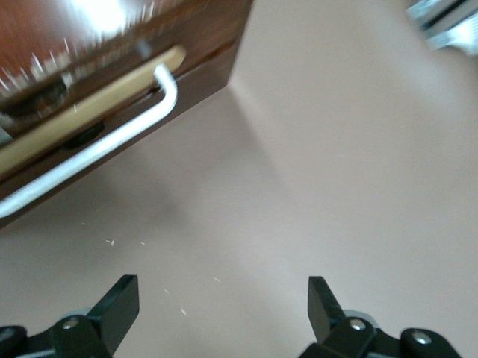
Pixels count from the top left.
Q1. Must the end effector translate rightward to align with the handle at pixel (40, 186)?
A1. No.

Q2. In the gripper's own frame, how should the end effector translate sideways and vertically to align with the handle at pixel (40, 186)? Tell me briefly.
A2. Move 12.5 centimetres to the left and 5.7 centimetres up.

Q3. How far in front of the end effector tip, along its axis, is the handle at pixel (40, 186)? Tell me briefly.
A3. About 3.3 centimetres, forward only.

